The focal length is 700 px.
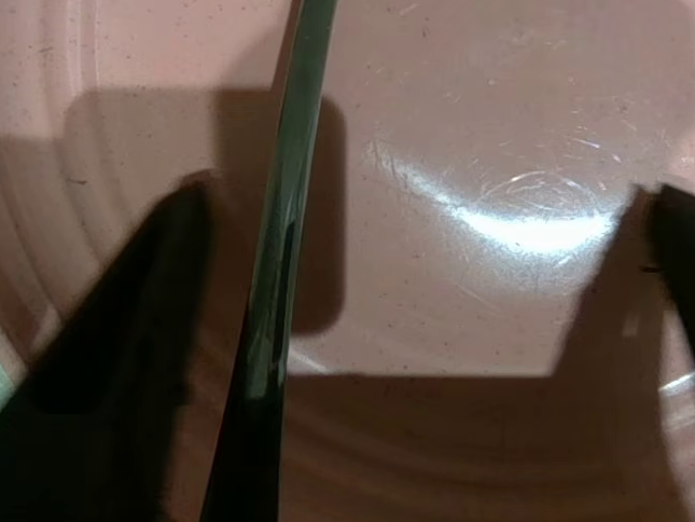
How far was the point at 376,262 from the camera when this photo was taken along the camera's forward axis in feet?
0.387

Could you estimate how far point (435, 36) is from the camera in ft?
0.375

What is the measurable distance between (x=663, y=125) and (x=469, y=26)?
0.122 feet

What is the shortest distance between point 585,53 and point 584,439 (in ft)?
0.210

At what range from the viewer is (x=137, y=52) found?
0.374ft

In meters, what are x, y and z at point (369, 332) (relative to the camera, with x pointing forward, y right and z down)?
(0.118, 0.003, 0.012)

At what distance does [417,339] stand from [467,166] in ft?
0.098

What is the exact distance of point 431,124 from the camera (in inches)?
4.55

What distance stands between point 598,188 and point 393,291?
0.038 m

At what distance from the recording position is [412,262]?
0.118 meters

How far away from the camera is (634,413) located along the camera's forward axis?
117mm

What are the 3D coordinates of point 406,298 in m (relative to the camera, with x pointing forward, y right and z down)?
(0.118, 0.010, 0.006)

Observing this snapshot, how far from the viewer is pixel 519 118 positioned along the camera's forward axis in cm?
11.6

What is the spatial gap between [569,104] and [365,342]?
0.171 feet

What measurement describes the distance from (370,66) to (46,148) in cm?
5.5

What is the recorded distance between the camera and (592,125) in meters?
0.117

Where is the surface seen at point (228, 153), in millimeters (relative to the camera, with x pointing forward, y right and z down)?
(115, -19, -17)

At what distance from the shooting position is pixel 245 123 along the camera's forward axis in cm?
11.4
